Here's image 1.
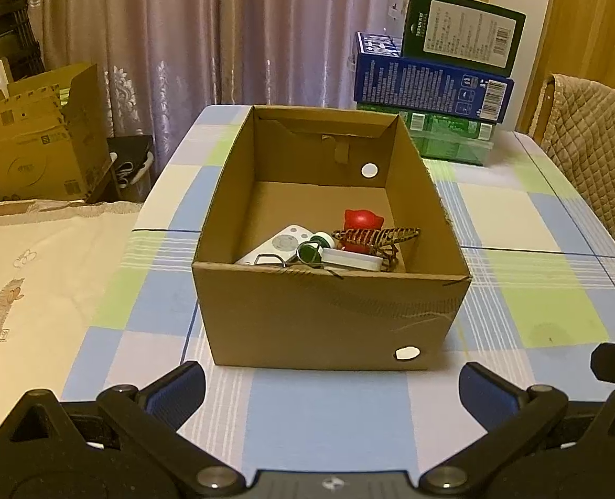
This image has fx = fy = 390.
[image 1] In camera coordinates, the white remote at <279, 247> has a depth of 47.1 centimeters.
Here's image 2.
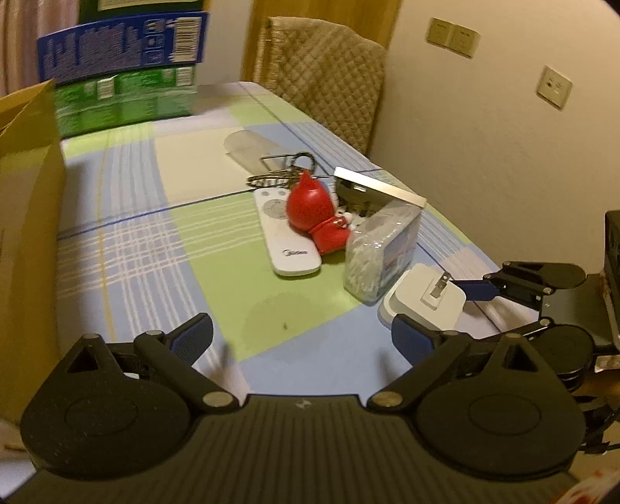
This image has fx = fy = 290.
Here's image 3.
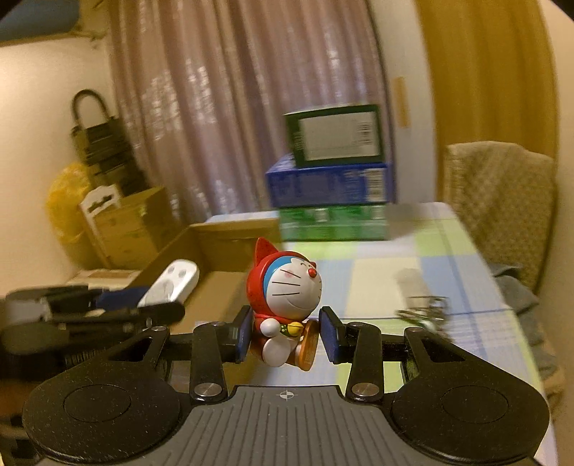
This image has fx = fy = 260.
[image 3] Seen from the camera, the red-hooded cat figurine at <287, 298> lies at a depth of 12.7 centimeters.
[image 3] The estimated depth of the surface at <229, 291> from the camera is 55.6 centimeters.
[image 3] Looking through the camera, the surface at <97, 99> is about 146.5 centimeters away.
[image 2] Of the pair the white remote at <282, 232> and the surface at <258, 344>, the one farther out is the white remote at <282, 232>.
